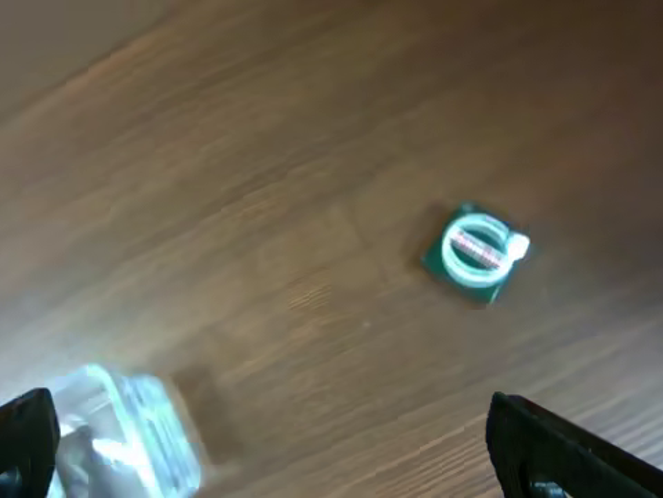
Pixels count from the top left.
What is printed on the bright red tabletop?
The tabletop is not red; it is brown with a wood grain look.
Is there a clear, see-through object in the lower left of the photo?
Yes, a clear, see-through object is in the lower left.
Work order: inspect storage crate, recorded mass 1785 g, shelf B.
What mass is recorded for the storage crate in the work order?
1785 g
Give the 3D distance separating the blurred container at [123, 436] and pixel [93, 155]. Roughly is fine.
Approximately 0.29 m.
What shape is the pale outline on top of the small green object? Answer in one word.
Ring
